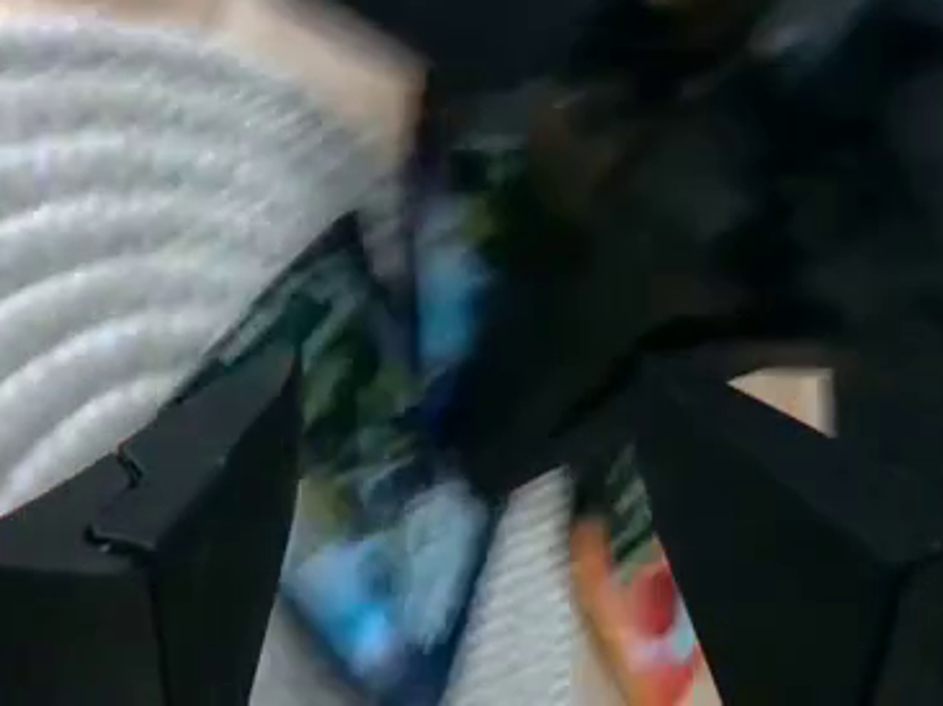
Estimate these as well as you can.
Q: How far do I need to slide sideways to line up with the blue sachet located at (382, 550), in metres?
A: 0.015 meters to the left.
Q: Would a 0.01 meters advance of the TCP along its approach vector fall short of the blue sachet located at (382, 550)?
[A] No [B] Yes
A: [B] Yes
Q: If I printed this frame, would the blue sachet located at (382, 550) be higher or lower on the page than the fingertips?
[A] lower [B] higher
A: [A] lower
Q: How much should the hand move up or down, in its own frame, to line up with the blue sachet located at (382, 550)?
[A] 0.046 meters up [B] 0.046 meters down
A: [B] 0.046 meters down
